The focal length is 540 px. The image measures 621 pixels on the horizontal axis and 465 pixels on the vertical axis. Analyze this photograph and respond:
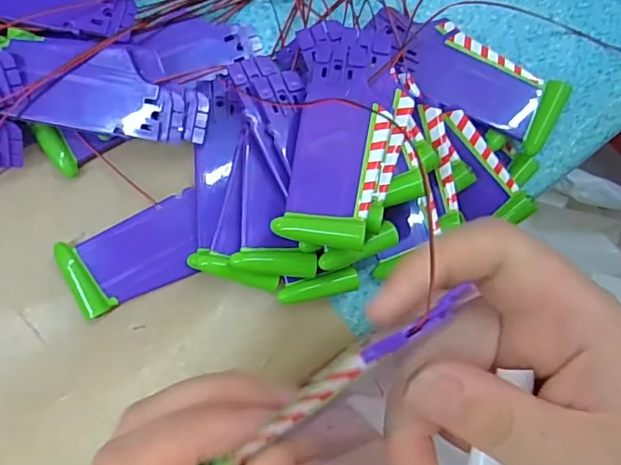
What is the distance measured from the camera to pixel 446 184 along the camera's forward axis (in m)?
0.25

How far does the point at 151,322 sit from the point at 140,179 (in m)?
0.07

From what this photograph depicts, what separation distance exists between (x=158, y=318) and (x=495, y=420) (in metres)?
0.17

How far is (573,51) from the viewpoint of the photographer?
10.86 inches

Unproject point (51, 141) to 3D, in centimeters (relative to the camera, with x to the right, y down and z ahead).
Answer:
(-12.1, -4.2, 25.0)

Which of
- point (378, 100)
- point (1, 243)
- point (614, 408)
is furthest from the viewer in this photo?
point (1, 243)

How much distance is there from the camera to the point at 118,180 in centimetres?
25.7

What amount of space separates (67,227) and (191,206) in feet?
0.20

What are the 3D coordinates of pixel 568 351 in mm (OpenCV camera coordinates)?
(73, 34, 152)

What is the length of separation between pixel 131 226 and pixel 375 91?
0.13m

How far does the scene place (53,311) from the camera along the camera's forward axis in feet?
0.85

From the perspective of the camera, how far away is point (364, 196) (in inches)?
8.59

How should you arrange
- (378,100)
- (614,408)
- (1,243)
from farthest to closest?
(1,243) > (378,100) > (614,408)

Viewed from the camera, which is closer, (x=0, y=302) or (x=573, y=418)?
(x=573, y=418)

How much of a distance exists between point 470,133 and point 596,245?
1.651 feet

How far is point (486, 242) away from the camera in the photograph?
0.480 ft

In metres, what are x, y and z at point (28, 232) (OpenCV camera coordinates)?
(-0.135, 0.000, 0.256)

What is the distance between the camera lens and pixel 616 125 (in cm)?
27.9

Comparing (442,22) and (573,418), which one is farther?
(442,22)

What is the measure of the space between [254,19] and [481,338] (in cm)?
18.8

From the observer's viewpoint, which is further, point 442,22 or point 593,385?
point 442,22

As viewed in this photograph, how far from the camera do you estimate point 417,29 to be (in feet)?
0.87

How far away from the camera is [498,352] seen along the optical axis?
163 mm
